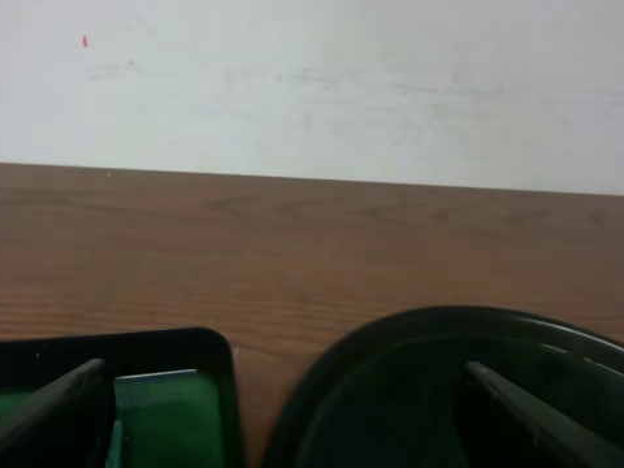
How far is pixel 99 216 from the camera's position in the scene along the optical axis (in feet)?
1.490

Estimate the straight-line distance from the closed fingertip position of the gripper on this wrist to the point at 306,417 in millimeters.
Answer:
193

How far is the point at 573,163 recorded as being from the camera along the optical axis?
0.655m

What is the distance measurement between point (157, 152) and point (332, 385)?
40.7 cm

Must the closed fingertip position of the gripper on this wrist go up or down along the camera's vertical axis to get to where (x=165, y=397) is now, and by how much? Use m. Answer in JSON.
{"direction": "down", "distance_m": 0.074}

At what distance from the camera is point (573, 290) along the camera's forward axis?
0.456 meters

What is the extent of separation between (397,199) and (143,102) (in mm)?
358

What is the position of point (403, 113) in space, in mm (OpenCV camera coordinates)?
(123, -163, 581)

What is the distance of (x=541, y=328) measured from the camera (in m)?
0.364

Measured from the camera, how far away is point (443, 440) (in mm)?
277

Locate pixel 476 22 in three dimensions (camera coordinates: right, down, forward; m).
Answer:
(0.204, -0.264, 0.537)

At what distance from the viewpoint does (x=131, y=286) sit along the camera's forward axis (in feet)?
1.194

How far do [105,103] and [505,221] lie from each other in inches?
21.25

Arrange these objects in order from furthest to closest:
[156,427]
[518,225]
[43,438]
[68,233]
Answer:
[518,225], [68,233], [156,427], [43,438]

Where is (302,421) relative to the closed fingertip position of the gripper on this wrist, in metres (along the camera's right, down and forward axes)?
(0.001, 0.085, 0.170)

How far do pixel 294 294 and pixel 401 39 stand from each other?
1.164ft

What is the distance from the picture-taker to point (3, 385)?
0.815 ft

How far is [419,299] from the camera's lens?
1.333ft

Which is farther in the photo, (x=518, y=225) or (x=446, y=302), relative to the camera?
(x=518, y=225)

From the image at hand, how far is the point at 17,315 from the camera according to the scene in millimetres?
316

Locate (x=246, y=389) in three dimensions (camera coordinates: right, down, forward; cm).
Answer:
(-4.6, 10.8, 29.1)

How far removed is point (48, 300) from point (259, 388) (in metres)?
0.193

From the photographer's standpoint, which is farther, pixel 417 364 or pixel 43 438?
pixel 417 364

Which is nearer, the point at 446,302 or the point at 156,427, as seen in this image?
the point at 156,427

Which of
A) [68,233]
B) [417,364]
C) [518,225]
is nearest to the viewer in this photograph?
[417,364]

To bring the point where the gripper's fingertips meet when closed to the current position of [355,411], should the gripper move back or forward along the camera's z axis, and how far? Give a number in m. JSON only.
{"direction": "forward", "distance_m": 0.189}

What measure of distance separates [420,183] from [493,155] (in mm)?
111
